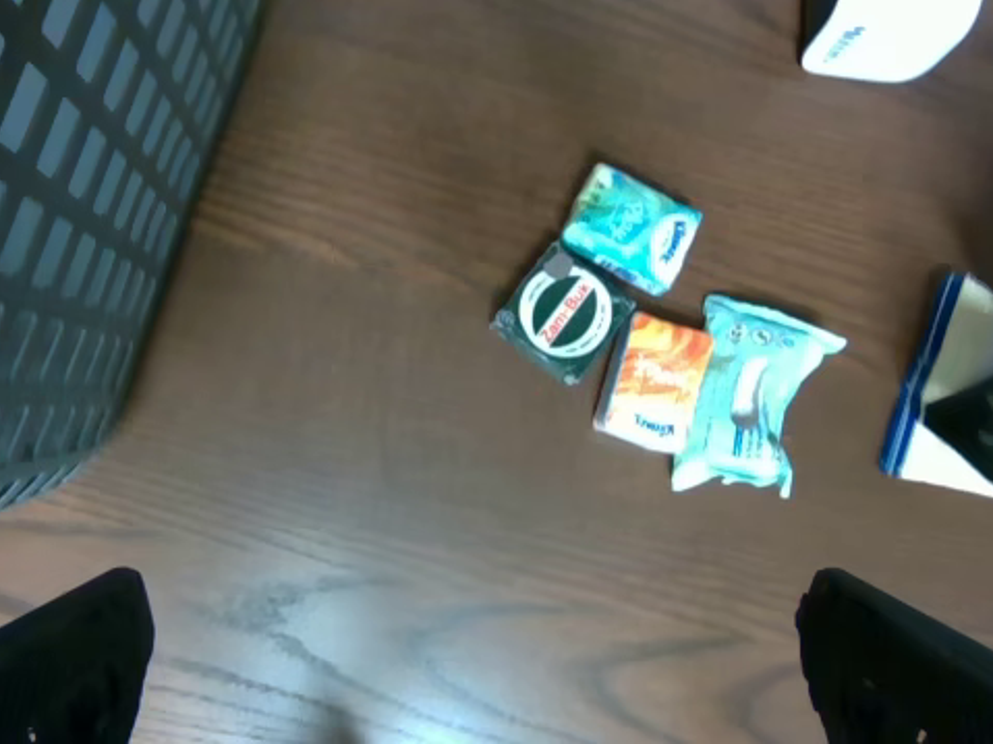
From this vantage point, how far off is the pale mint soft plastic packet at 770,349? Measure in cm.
40.1 cm
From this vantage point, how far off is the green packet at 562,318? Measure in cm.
40.2 cm
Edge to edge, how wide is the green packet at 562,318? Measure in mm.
65 mm
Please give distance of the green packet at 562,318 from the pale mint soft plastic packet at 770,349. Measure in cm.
12.5 cm
